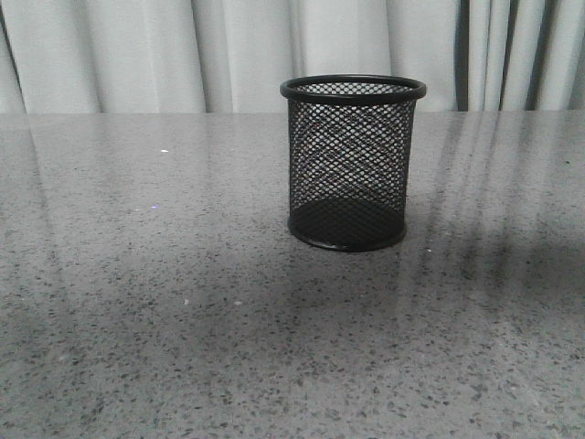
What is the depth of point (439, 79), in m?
0.688
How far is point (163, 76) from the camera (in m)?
0.647
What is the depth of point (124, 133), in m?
0.721
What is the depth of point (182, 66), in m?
0.644
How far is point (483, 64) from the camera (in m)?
0.660
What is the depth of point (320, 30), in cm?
63.8
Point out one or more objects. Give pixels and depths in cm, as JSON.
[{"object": "black mesh pen bucket", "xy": [351, 141], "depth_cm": 25.3}, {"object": "grey-white curtain", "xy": [76, 56], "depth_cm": 64.0}]
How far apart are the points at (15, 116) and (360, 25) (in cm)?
52.1
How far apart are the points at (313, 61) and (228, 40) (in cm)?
12.5
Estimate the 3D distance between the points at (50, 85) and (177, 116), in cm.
18.5
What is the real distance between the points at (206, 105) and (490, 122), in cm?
44.1
